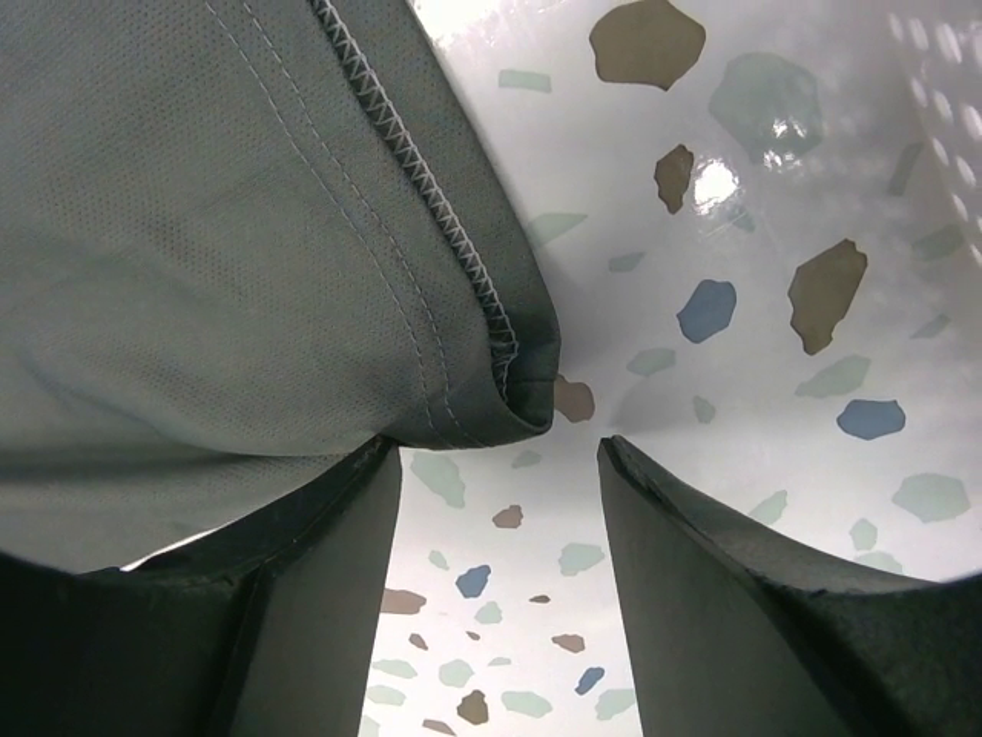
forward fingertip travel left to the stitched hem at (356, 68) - 5 cm
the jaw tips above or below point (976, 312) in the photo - Below
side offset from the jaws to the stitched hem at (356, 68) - Left 3 cm
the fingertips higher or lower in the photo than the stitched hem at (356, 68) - Lower
